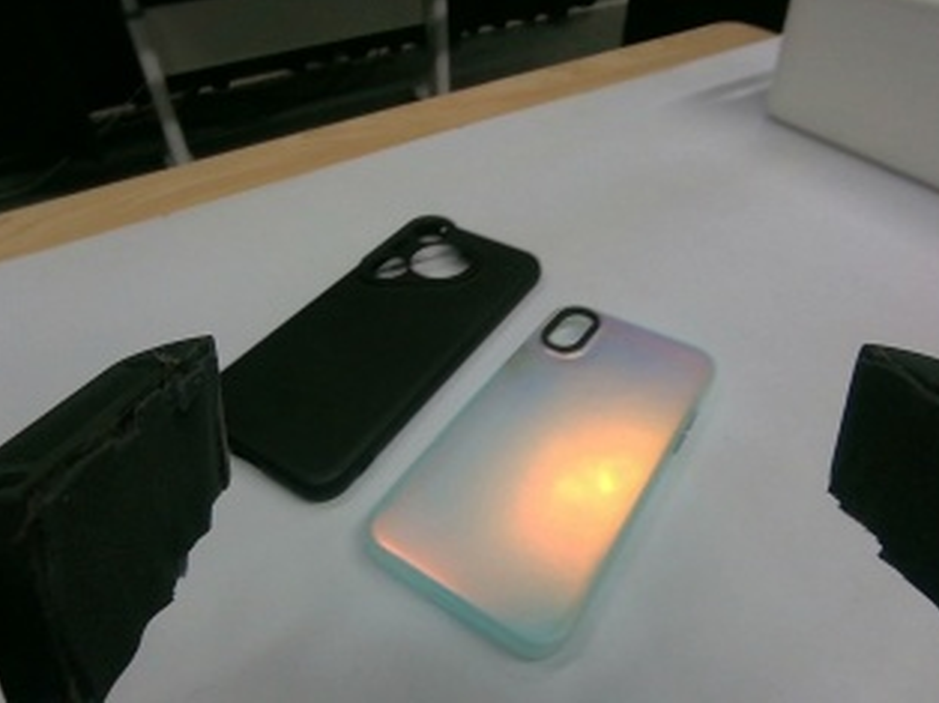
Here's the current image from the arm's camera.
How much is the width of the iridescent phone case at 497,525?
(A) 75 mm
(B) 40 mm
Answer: A
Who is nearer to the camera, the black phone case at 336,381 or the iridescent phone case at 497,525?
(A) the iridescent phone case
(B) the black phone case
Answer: A
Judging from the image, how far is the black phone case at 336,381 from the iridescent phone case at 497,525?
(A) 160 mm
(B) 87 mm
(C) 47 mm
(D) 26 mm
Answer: B
